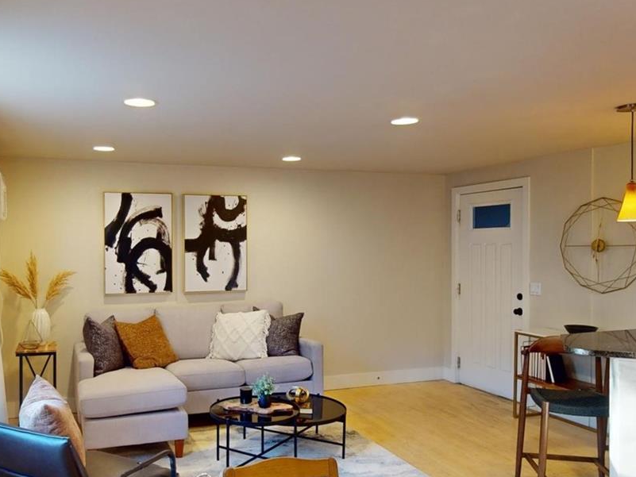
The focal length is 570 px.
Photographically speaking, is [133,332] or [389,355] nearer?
[133,332]

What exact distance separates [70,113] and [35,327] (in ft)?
6.88

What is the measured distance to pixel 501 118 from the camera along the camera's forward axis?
365 centimetres

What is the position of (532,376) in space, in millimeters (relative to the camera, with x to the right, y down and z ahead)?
(1538, 1018, 4420)

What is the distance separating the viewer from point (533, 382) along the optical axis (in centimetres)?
405

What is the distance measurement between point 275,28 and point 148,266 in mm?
3506

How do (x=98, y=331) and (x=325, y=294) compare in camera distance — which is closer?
(x=98, y=331)

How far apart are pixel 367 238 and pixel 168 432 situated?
304cm

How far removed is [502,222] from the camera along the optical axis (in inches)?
229

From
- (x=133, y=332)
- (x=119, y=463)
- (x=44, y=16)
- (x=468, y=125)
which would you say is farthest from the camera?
(x=133, y=332)

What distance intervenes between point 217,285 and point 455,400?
250 cm

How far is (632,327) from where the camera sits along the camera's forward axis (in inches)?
184

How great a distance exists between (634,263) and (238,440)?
3.25 m

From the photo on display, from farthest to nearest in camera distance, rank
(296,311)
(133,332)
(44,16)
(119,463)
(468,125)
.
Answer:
(296,311) > (133,332) > (468,125) > (119,463) > (44,16)

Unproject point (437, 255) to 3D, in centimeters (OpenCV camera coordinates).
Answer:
(127, 20, 648)

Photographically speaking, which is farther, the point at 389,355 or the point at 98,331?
the point at 389,355

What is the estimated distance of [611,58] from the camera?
8.28ft

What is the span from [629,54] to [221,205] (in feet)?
12.0

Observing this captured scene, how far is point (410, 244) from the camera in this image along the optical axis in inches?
250

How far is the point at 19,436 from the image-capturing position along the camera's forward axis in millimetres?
2168

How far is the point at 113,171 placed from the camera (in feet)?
16.4

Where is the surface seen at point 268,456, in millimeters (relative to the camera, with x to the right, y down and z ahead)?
(-355, 1512, 3919)

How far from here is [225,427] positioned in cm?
461
